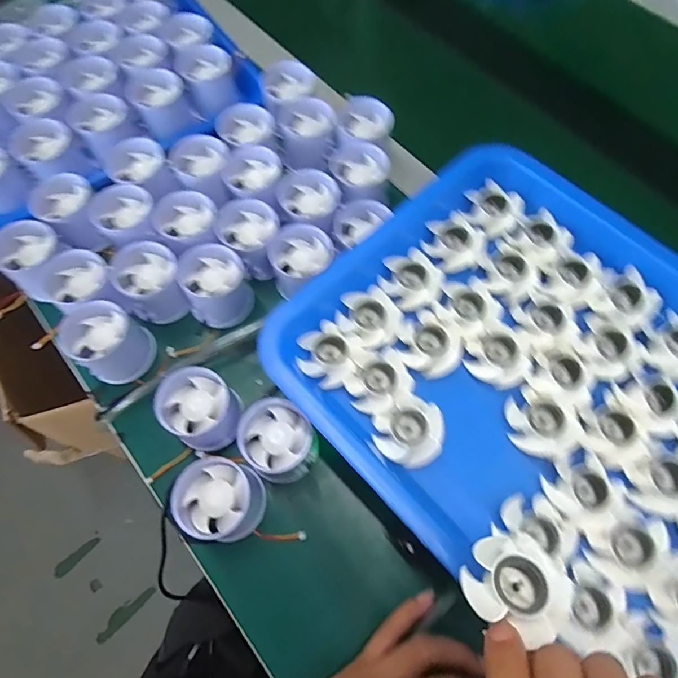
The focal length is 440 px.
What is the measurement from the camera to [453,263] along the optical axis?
333mm

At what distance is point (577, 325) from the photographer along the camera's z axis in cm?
31.1

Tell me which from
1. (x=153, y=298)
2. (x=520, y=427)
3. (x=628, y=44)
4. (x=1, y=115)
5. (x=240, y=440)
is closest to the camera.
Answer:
(x=520, y=427)

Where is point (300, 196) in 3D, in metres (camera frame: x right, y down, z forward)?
(-0.036, -0.132, 0.407)

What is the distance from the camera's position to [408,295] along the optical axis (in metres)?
0.32

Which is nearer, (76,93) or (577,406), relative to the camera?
(577,406)

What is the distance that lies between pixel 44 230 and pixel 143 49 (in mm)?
233

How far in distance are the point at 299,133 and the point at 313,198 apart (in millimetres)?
78

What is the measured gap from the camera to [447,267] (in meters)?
0.34

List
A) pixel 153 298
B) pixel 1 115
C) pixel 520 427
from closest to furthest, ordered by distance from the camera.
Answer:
pixel 520 427, pixel 153 298, pixel 1 115

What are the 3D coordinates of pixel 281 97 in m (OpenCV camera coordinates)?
(-0.058, -0.243, 0.444)

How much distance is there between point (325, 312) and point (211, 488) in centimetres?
14.7

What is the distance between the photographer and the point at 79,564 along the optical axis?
3.217ft

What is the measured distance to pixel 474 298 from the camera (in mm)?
316

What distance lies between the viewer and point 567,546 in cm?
25.4

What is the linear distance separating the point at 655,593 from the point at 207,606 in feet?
1.28

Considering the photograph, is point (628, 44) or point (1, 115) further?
point (628, 44)

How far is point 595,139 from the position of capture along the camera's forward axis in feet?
3.33

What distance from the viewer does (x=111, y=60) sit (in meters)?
0.46

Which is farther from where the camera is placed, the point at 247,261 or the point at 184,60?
the point at 184,60

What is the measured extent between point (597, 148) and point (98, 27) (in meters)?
1.03

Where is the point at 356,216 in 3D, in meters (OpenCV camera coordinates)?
(0.016, -0.109, 0.392)

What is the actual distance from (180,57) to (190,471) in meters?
0.42
